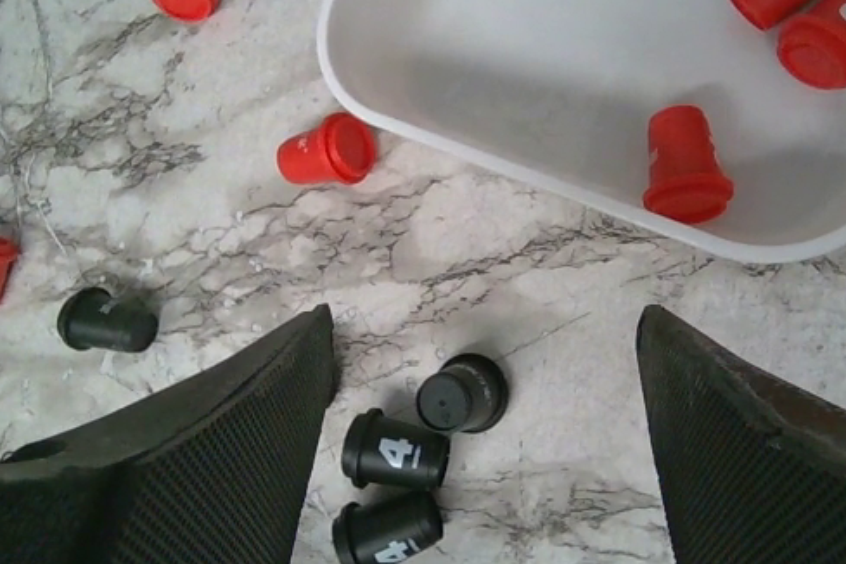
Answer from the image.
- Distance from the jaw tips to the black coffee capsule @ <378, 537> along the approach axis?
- 1.0cm
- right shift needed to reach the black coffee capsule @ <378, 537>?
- nope
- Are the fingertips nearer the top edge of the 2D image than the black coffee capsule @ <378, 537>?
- yep
